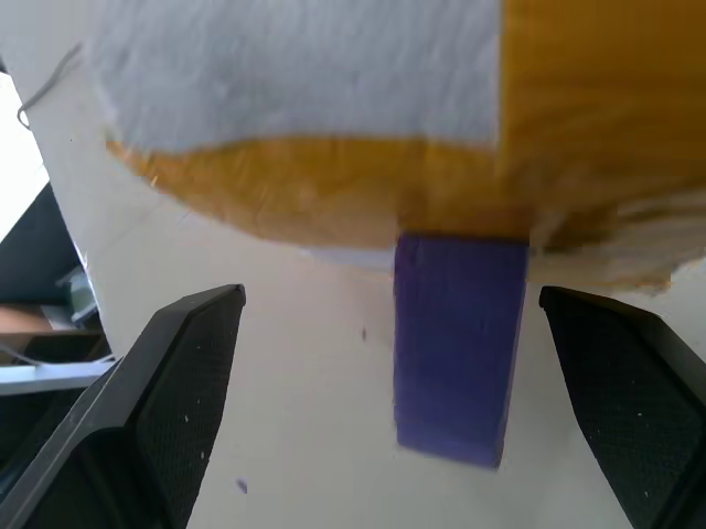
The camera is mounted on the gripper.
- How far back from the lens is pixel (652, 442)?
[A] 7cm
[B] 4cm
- [A] 7cm
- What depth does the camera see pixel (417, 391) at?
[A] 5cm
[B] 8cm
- [B] 8cm
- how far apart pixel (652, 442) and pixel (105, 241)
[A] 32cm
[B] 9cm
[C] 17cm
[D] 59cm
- [A] 32cm
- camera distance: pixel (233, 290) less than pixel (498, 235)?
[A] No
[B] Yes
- [A] No
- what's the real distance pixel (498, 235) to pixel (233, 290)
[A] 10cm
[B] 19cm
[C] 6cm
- [C] 6cm
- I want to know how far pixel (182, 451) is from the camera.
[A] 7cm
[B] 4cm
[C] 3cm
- [A] 7cm
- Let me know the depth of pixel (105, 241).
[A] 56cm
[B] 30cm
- [B] 30cm
